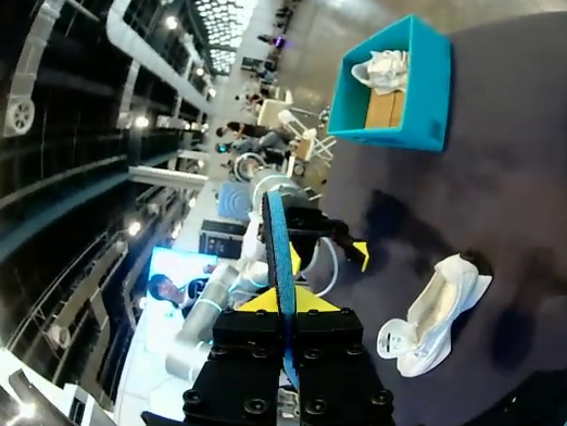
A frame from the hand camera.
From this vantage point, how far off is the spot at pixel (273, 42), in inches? Roughly 235.4in.
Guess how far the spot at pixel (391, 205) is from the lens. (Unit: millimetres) Somewhere near 572mm.
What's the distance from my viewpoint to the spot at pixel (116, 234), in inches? Roughly 203.6in from the viewpoint.
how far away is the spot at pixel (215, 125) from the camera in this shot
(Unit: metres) I'd estimate 6.901m.
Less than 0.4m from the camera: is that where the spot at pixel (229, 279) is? nope
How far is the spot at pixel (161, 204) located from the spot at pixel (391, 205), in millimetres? ~7304mm
